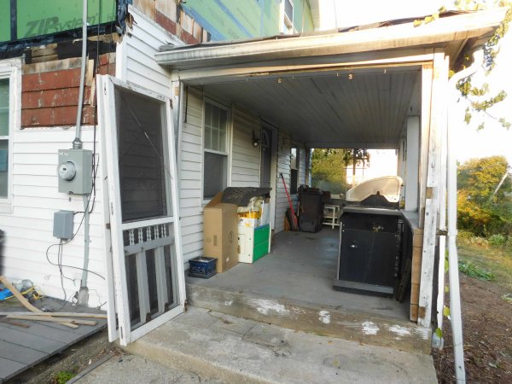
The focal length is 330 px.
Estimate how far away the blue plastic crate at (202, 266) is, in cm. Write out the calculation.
Edge pixels: (188, 267), (216, 267)
Actual size ≈ 33.0 cm
Size in the image = 216 - 188 = 28 px
Depth = focal length × actual size / size in the image = 330 × 33.0 / 28 = 388.9 cm
